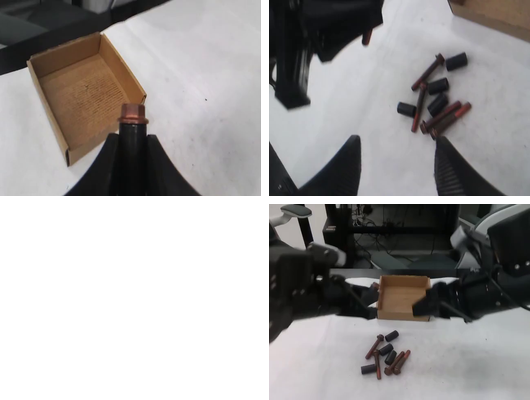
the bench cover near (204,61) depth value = 43.7 cm
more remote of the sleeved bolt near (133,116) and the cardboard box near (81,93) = the cardboard box
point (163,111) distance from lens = 33.5 cm
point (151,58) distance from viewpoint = 41.7 cm
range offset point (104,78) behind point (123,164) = 25.4 cm
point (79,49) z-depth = 35.2 cm
